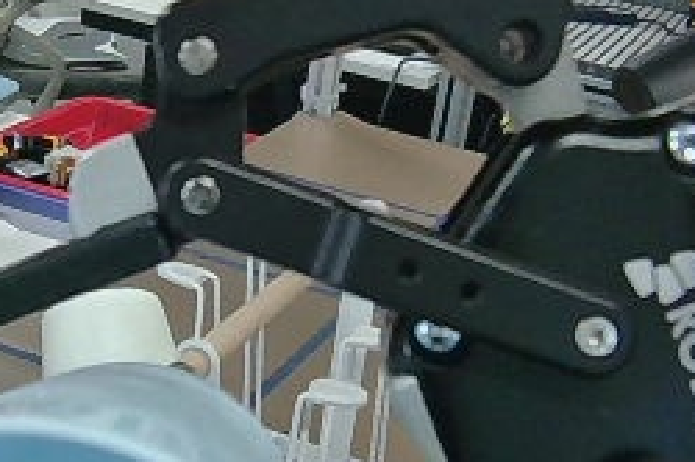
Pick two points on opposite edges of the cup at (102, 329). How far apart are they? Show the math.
True span ≈ 6.0 cm
Endpoints: (41, 336), (168, 323)
Span in the image = √((168 − 41)² + (336 − 323)²) = 128 px
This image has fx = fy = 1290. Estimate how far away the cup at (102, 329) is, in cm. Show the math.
Distance = focal length × true span ÷ span in the image = 1290 × 6.0 ÷ 128 = 60.5 cm
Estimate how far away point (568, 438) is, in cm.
18.5
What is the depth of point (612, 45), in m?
2.079
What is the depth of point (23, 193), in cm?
128.0
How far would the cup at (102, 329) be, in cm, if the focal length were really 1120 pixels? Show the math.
Distance = focal length × true span ÷ span in the image = 1120 × 6.0 ÷ 128 = 52.5 cm
